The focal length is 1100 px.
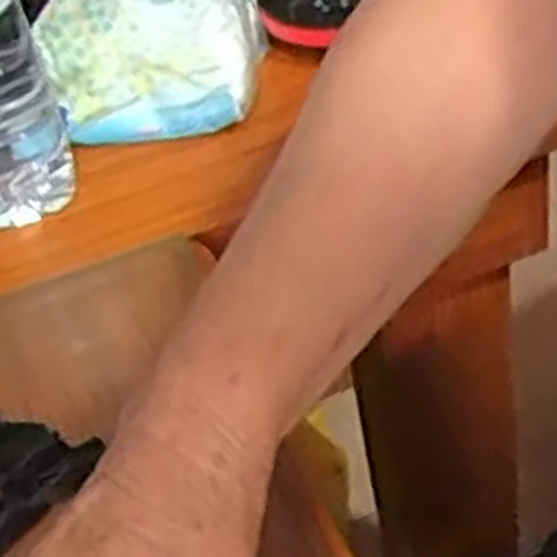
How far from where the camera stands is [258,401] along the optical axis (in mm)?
282

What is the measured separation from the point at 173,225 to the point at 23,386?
109 millimetres

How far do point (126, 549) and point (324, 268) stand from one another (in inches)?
3.58

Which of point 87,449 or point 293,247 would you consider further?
point 87,449

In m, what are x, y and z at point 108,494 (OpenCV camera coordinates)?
(-0.043, 0.054, 0.274)

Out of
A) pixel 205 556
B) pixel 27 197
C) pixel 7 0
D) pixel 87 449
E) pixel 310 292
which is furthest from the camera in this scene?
pixel 27 197

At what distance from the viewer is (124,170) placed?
52.8 cm

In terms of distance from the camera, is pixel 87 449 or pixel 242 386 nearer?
pixel 242 386

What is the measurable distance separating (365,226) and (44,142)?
23.2 centimetres

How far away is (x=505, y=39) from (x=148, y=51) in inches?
9.46

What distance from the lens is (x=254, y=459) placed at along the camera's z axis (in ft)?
0.915

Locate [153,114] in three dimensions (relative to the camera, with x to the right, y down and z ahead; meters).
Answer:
(-0.062, -0.081, 0.536)

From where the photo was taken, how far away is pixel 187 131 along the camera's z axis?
0.539 m

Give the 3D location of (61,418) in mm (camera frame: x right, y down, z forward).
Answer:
(-83, 53, 415)

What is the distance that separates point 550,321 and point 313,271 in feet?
3.514

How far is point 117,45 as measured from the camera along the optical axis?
53.2 centimetres

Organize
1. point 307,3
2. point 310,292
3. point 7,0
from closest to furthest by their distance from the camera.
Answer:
1. point 310,292
2. point 7,0
3. point 307,3

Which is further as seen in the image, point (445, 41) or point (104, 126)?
point (104, 126)

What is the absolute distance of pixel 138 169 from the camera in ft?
1.737

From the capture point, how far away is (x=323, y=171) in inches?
12.33

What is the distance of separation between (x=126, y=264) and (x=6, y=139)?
0.079 metres

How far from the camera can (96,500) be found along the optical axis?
27.4 cm

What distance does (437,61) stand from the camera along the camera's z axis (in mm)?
321
